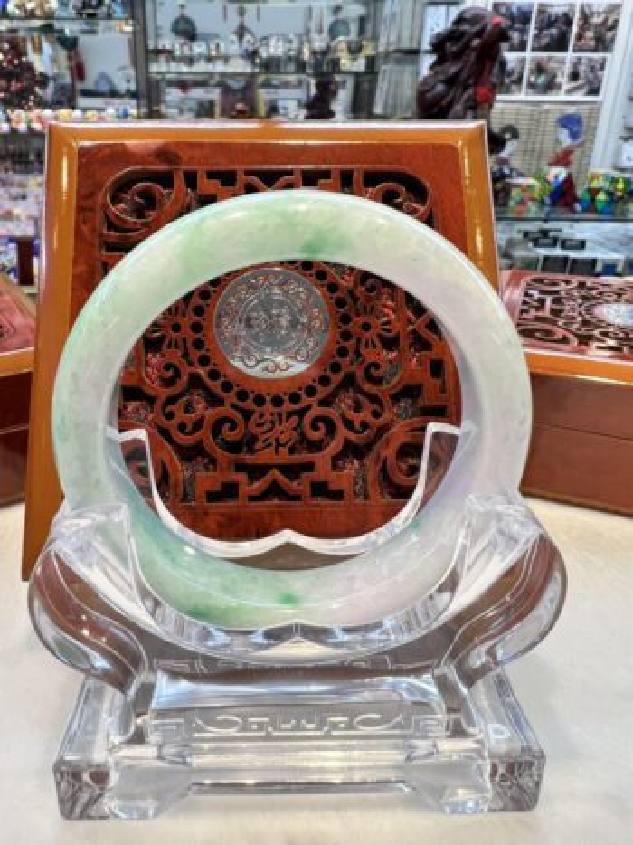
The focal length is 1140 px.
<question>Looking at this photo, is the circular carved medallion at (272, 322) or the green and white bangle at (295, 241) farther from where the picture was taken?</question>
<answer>The circular carved medallion</answer>
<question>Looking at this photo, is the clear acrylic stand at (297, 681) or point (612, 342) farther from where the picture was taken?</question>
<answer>Point (612, 342)</answer>
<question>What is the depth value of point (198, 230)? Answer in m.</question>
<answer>0.170 metres</answer>
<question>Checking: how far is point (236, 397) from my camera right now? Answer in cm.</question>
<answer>22.3 centimetres</answer>
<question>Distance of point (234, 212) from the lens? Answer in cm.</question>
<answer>17.0 centimetres</answer>
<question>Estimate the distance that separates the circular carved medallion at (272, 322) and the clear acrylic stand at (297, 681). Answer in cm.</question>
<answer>7.0 centimetres</answer>
